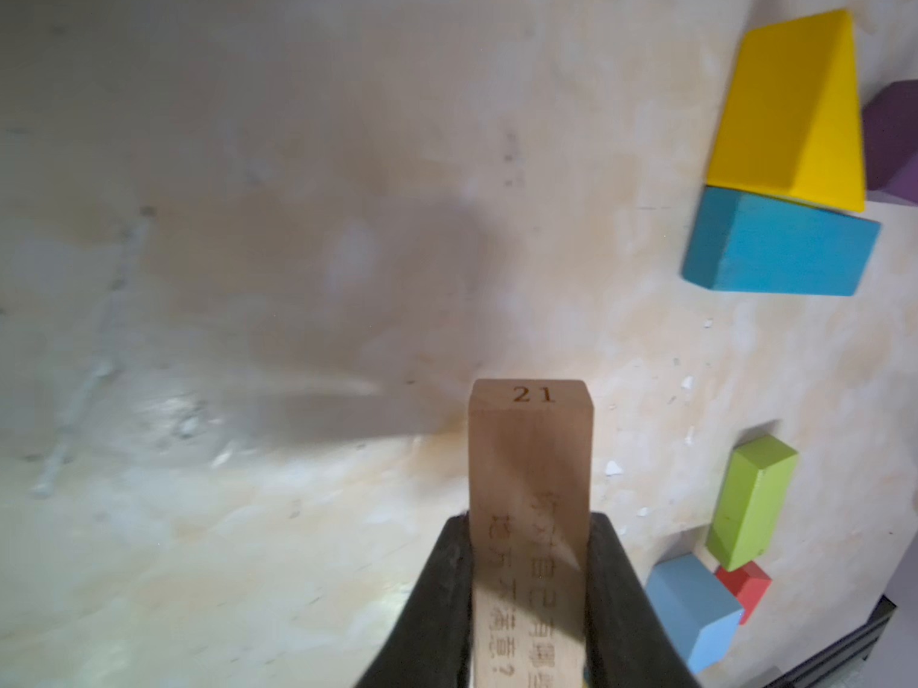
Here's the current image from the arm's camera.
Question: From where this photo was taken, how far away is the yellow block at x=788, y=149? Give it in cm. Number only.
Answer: 10.8

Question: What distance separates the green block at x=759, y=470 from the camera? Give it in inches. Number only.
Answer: 7.3

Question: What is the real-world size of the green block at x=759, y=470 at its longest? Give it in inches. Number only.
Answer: 2.6

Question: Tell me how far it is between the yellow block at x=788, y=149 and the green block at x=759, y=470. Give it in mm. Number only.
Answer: 138

